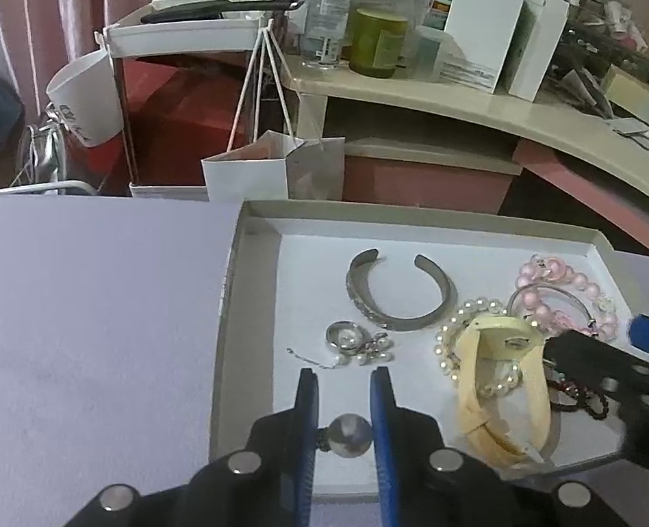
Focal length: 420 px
Could you tell me how far apart the lavender bench seen at (5, 353) and the spot at pixel (321, 516) really are? Tell me briefly.

It comes to 20.8 centimeters.

Which is closer to the camera if you compare the small silver bead earring seen at (348, 435) and the curved cream desk seen at (484, 107)? Tell me briefly.

I'd say the small silver bead earring.

how far the curved cream desk seen at (484, 107) from the grey tray seen at (225, 326)
Tell me briefly.

Best guess: 53.3 centimeters.

